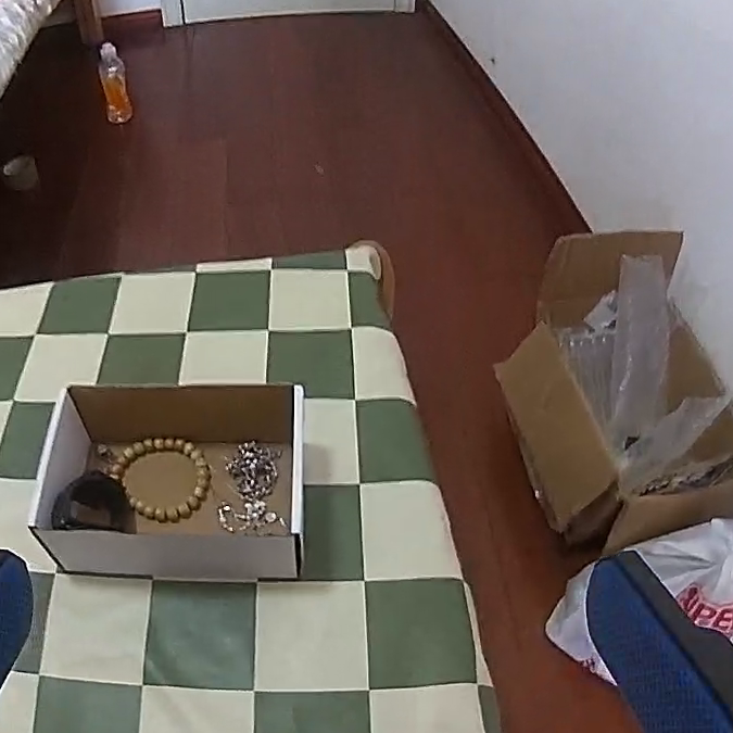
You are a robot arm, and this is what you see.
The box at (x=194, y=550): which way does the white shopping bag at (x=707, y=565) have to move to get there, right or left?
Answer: left
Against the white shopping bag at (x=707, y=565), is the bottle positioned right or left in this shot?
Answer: left
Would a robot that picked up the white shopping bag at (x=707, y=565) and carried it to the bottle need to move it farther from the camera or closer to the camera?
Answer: farther
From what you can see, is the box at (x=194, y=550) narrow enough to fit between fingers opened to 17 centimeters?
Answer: yep
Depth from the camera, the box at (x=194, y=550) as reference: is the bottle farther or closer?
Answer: farther
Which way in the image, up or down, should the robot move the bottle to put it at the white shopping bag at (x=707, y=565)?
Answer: down
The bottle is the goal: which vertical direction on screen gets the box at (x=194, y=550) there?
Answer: up
